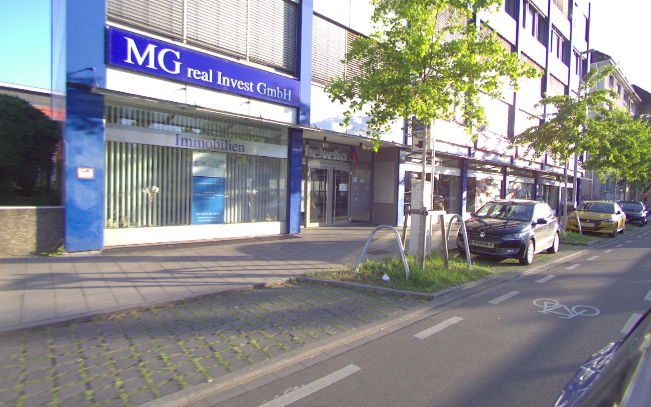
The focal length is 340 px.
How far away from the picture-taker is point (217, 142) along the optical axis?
845 cm

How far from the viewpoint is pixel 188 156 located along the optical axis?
862 cm

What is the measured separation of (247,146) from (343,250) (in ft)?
12.2

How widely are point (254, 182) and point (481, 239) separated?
6197 mm

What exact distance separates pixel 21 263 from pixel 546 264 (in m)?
10.4

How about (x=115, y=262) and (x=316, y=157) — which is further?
(x=316, y=157)

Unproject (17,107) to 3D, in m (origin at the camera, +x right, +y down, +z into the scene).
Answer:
(-6.72, -1.97, 7.46)

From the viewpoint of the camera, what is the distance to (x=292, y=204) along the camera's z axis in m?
9.95

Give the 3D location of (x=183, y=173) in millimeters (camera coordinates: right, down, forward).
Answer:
(-3498, -635, 8558)

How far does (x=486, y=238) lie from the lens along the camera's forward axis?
782cm

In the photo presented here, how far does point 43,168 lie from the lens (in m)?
8.16

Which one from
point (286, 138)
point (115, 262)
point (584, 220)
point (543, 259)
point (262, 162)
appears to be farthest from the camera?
point (584, 220)

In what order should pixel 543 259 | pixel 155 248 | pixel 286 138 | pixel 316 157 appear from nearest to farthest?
pixel 155 248 → pixel 543 259 → pixel 286 138 → pixel 316 157

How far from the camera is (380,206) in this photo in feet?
45.6

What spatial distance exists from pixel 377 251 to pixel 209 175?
4.56m

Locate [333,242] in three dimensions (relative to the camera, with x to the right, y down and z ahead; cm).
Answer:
(33, 107, 869)

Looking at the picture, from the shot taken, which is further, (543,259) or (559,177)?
(559,177)

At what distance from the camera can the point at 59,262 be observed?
567cm

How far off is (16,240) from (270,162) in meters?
5.99

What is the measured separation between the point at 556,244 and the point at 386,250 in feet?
16.8

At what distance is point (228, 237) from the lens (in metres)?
8.71

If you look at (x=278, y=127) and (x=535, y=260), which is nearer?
(x=535, y=260)

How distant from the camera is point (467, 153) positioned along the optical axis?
47.5 ft
